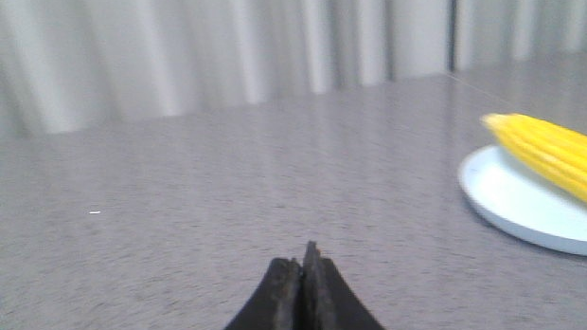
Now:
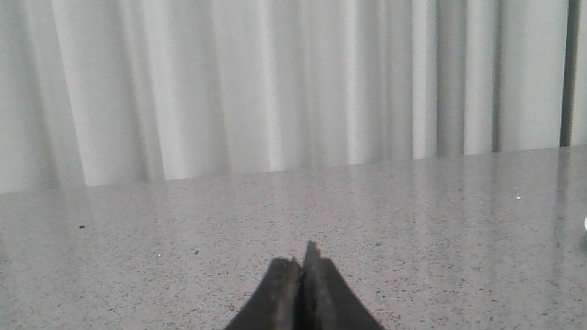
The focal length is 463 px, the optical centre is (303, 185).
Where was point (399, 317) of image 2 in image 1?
hidden
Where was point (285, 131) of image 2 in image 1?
[176, 70]
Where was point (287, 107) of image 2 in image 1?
[175, 43]
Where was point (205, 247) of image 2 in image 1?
[101, 221]
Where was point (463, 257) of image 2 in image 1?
[360, 214]
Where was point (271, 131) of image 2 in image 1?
[160, 71]
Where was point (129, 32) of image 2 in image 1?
out of view
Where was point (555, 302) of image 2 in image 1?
[437, 258]
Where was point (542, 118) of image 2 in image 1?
[431, 46]
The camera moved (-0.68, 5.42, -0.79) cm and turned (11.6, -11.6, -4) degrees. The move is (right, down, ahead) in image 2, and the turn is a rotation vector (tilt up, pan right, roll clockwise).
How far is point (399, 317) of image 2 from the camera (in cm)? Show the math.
In image 1: hidden, so can't triangulate
Depth ≈ 31.7 cm
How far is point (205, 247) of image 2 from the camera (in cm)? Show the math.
In image 1: (101, 221)
Lens distortion: small
With the camera's turn undone = (101, 221) rotated by (-11.6, 11.6, 4) degrees = (195, 302)
Parallax in y = 302 − 247 = 55 px
Pixels from centre = 302 − 185 = 117 px
Depth = (focal length × move down − pixels from centre × move ahead) / parallax = (463 × 5.42 − 117 × (-0.79)) / 55 = (2509.46 − (-92.43)) / 55 = 2601.89 / 55 = 47.3 cm
